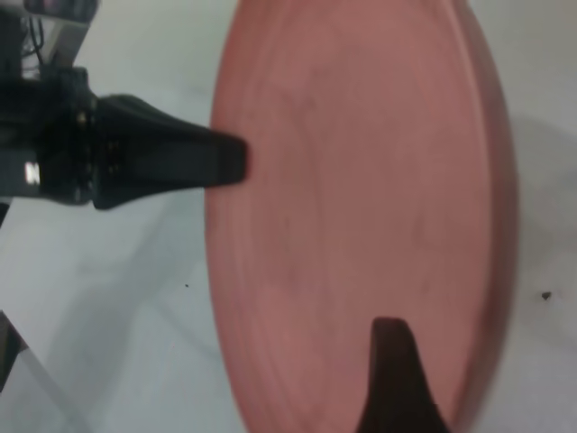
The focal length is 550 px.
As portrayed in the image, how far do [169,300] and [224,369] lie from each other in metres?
0.100

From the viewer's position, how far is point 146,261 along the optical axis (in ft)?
1.757

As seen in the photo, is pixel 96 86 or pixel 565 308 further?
pixel 96 86

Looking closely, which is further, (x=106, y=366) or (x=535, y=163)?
(x=106, y=366)

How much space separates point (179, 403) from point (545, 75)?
35.4cm

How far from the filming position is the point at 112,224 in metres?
0.596

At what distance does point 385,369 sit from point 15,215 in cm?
77.9

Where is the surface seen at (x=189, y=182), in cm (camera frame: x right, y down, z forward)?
(-4.8, -2.0, 28.3)

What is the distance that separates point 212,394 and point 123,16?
52.7 cm

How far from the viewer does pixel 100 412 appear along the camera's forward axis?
20.19 inches

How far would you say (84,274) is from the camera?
60.4 centimetres

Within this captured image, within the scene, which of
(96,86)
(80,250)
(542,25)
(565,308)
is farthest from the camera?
(96,86)

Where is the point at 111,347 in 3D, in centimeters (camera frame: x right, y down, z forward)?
(-16.6, 12.2, 53.2)

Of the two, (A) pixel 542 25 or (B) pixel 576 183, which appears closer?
(B) pixel 576 183

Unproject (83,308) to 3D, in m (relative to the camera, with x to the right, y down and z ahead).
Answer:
(-0.212, 0.093, 0.584)

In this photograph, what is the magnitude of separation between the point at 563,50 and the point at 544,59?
0.038ft

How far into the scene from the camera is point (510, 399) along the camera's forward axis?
28.5 cm

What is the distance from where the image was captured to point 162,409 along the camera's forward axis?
1.501 ft

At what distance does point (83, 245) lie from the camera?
624mm

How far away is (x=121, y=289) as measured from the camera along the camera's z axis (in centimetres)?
55.0

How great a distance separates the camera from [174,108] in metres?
0.581

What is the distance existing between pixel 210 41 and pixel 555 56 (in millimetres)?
355

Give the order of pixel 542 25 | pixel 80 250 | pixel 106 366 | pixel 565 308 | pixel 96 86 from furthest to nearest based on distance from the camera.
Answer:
pixel 96 86, pixel 80 250, pixel 106 366, pixel 542 25, pixel 565 308
